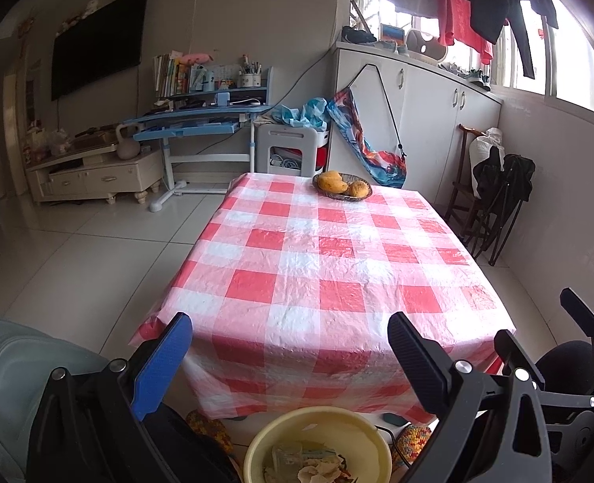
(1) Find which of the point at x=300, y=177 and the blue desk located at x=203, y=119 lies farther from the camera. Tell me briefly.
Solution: The blue desk located at x=203, y=119 is farther.
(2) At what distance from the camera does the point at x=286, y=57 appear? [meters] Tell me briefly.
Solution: Estimated at 1.189 metres.
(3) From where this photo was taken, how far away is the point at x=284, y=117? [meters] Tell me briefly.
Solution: It's roughly 1.199 metres from the lens.
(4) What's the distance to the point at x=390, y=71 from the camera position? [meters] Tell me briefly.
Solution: 1.037 metres from the camera.
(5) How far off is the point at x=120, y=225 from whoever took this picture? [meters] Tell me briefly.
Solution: It's about 1.144 metres away.
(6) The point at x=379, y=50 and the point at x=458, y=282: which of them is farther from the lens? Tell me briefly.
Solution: The point at x=379, y=50 sits farther back.
